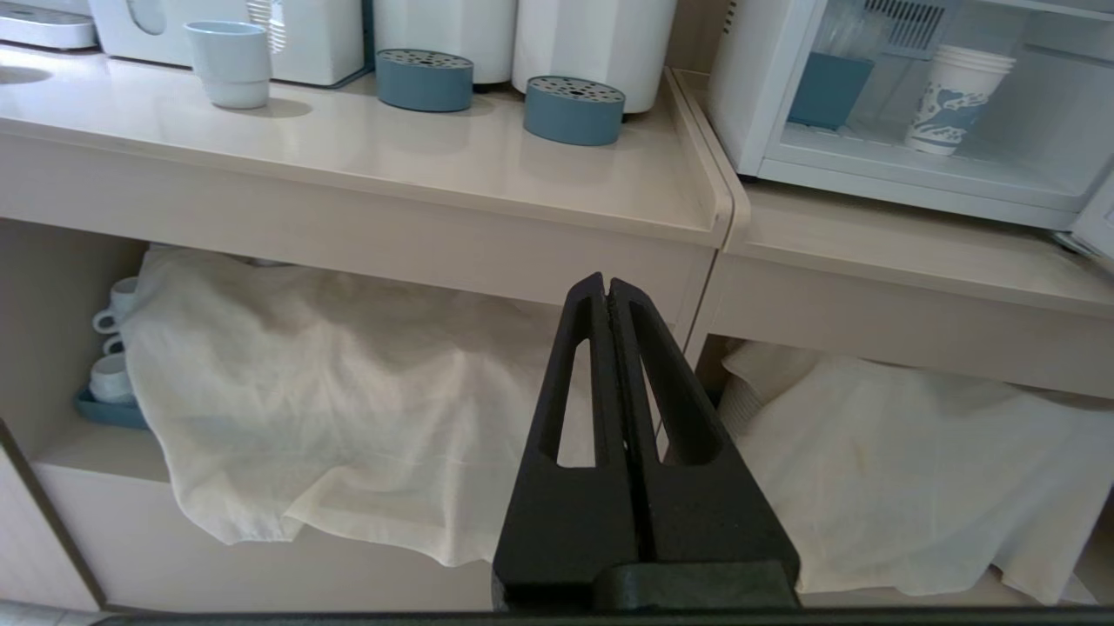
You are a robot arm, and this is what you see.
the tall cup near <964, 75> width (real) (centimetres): 6.2
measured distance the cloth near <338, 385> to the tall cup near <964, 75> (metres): 0.814
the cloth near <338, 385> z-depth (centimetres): 76.9
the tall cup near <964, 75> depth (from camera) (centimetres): 57.3
